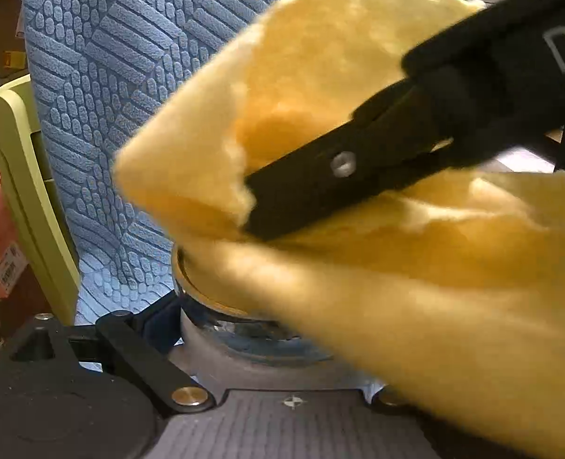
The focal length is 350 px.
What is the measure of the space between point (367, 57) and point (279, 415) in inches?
3.61

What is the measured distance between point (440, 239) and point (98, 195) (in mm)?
266

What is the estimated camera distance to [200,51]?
0.247 meters

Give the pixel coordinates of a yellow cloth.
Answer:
[414,262]

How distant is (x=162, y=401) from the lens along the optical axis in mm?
65

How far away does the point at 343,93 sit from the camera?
89mm

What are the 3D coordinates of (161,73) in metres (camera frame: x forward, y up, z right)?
(0.240, 0.119, -0.094)

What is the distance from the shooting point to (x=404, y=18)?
3.23 inches

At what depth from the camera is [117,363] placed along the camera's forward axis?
3.20 inches

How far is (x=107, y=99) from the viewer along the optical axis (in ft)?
0.772

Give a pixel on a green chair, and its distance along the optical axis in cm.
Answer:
[29,187], 34.9 cm

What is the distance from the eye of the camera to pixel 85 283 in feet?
0.882

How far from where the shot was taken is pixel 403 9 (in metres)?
0.081

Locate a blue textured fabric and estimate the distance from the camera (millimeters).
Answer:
[165,51], 236 millimeters

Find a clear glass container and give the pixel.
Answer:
[221,318]

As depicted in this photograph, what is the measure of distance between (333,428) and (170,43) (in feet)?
0.882

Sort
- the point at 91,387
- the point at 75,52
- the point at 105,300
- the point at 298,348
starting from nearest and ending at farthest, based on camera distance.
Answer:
the point at 91,387, the point at 298,348, the point at 75,52, the point at 105,300

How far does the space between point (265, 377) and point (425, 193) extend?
0.214ft

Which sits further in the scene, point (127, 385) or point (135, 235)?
point (135, 235)

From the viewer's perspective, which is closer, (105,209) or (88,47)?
(88,47)

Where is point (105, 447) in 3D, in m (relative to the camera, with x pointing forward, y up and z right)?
(0.048, -0.039, -0.031)
